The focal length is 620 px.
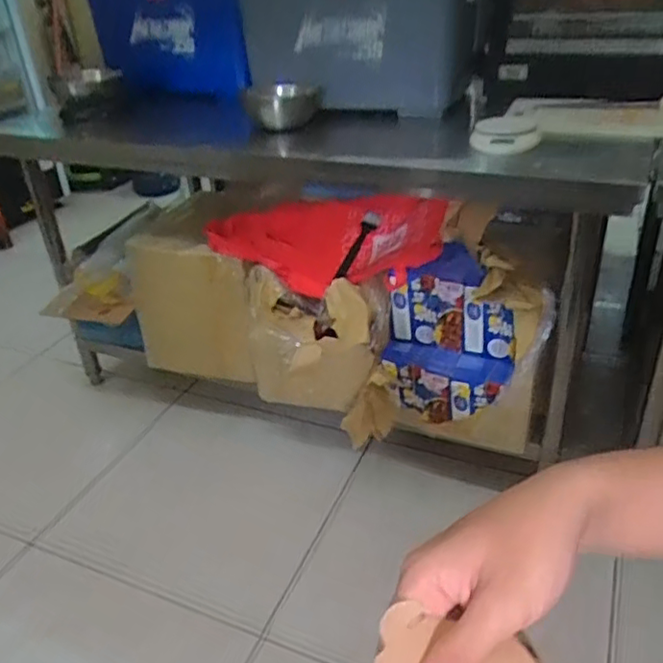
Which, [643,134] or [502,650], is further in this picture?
[643,134]

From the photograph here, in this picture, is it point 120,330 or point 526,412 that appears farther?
point 120,330

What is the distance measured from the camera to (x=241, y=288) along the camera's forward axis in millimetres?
1449

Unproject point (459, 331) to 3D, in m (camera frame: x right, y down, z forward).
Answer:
(0.274, 0.001, 1.325)

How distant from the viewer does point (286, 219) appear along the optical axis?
59.43 inches

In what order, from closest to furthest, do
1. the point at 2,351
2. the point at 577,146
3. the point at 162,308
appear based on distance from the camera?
the point at 577,146 < the point at 162,308 < the point at 2,351

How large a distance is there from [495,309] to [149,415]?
46.16 inches

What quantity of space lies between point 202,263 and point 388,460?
2.263 feet

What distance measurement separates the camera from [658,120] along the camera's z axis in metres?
1.158

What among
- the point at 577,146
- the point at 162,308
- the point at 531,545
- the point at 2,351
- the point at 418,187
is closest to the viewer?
the point at 531,545

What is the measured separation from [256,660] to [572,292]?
35.03 inches

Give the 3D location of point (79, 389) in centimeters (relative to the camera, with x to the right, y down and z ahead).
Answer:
(-80.1, 18.5, 197.0)

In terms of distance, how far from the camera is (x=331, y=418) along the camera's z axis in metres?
1.740

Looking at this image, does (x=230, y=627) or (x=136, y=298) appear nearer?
(x=230, y=627)

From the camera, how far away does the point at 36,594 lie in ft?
4.063

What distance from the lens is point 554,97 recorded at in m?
1.255

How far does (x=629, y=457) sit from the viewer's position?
365 mm

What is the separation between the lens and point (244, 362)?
159.2 cm

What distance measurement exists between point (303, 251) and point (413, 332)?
35.0 centimetres

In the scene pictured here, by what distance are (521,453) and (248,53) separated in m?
1.104

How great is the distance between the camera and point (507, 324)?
1224 mm

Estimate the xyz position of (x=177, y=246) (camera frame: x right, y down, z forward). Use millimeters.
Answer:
(-374, -206, 1503)

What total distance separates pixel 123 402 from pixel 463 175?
1.322 meters
